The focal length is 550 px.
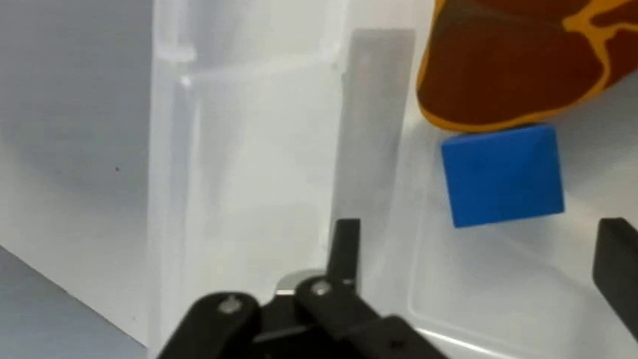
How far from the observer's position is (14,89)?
32.0 cm

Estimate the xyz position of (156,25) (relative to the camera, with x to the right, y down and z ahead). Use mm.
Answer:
(-73, -71, 260)

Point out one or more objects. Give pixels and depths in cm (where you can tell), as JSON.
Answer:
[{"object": "clear plastic box", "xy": [173, 227]}, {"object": "brown toy steak", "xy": [513, 38], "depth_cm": 16.6}, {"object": "blue block", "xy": [504, 178], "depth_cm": 17.4}]

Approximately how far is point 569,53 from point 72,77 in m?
0.244

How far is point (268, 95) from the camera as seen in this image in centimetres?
24.5

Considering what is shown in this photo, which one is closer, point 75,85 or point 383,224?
point 383,224

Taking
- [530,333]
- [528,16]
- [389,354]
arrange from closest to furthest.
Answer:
1. [389,354]
2. [528,16]
3. [530,333]

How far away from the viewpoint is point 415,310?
9.48 inches

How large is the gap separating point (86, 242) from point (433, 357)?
0.955ft

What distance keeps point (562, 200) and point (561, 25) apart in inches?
2.14

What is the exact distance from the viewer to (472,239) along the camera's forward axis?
0.217 meters

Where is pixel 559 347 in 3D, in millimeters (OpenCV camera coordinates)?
(98, 69, 214)

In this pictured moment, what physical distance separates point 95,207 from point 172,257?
0.180 feet

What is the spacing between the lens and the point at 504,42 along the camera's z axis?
0.550ft

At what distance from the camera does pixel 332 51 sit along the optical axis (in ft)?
0.731

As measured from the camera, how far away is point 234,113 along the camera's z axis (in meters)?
0.256

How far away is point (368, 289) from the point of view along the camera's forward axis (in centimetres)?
24.4

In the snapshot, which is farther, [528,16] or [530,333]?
[530,333]
